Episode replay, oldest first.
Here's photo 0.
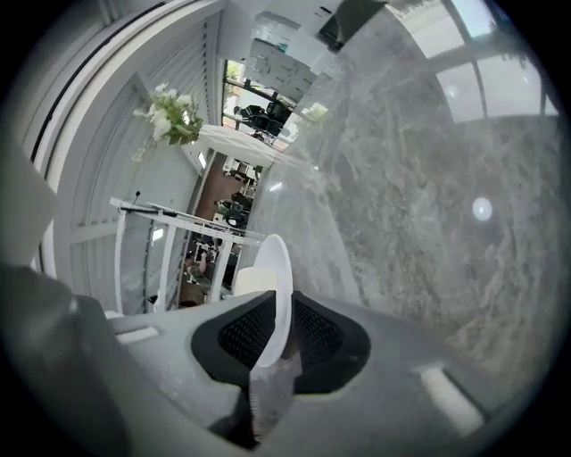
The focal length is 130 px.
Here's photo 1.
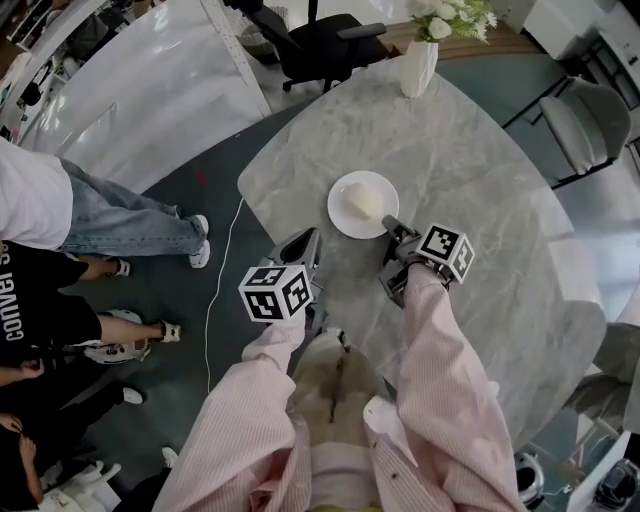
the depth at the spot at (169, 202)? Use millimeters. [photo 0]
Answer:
3312 millimeters.
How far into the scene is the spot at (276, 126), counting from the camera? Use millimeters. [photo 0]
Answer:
2465 millimeters.
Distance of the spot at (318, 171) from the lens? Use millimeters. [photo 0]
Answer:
145 millimeters.
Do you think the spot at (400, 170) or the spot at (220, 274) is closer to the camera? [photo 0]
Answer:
The spot at (400, 170).
